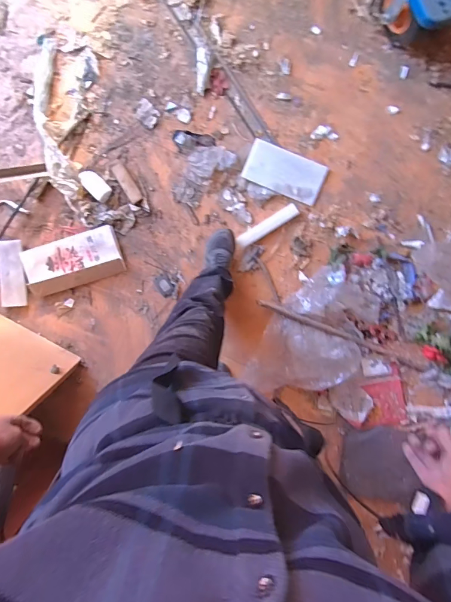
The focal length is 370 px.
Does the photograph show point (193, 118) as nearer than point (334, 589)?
No

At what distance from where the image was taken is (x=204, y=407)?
45.7 cm

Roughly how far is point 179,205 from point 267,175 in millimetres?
329

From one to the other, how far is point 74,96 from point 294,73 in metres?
0.80

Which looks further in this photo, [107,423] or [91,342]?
[91,342]

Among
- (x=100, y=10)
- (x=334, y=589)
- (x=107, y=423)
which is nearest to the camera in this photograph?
(x=334, y=589)

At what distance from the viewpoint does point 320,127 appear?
4.197 ft

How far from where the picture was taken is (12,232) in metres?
1.32

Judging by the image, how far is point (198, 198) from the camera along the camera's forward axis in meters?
1.31

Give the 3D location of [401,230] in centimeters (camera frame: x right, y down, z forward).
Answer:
(61.0, -25.3, 132.5)

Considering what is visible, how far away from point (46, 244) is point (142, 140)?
1.702 ft

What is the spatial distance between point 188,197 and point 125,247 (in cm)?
29.7

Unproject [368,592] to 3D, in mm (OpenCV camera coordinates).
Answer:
(83, 170, 242)

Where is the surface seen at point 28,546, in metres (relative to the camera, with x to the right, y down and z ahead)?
(-0.107, 0.132, 0.205)

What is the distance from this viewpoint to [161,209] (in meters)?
1.32

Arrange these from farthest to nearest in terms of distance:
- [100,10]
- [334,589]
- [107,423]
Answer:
[100,10], [107,423], [334,589]

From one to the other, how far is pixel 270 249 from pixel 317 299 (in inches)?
9.36

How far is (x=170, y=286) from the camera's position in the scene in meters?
1.34

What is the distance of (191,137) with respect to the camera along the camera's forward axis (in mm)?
1273

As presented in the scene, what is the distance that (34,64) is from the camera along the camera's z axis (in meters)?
1.25

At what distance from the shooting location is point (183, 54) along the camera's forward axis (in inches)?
49.24

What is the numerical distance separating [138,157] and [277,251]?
0.62m

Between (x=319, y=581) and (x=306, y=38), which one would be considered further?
(x=306, y=38)
